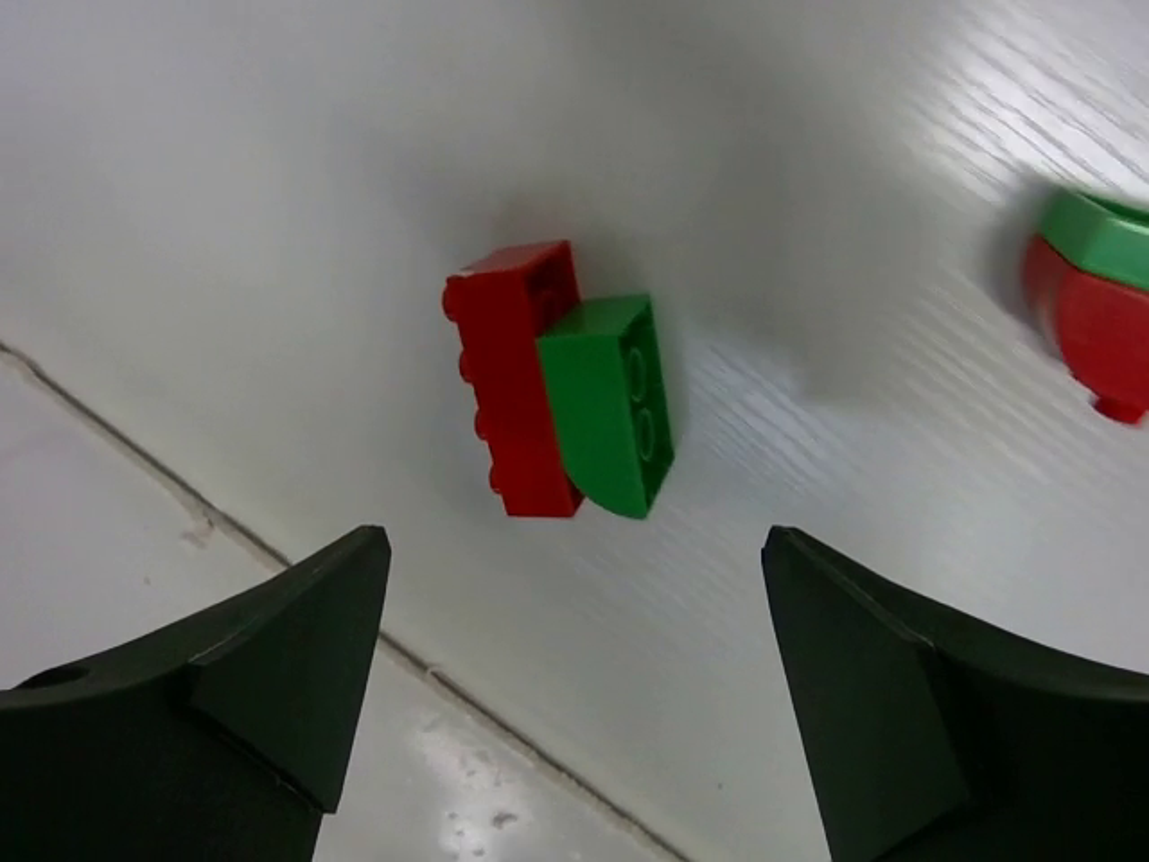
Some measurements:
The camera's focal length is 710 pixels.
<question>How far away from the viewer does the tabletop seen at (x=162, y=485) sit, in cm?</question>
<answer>26.4 cm</answer>
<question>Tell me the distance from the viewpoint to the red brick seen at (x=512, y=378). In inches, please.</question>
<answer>6.5 in</answer>
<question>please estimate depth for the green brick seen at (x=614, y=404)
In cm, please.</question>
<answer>15.9 cm</answer>
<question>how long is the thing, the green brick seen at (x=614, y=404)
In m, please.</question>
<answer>0.053 m</answer>
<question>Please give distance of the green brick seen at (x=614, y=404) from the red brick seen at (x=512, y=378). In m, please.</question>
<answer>0.025 m</answer>
